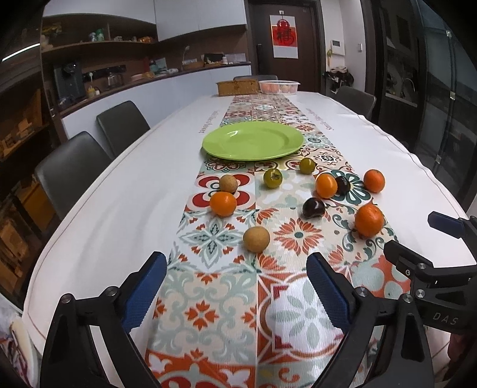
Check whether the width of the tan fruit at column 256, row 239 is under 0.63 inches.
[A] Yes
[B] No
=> B
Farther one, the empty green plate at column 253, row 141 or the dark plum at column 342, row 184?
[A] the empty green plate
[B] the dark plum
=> A
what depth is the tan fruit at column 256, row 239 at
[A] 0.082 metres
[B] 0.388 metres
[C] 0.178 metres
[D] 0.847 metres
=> C
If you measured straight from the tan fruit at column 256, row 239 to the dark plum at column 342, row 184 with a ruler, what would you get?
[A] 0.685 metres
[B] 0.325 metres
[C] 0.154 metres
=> C
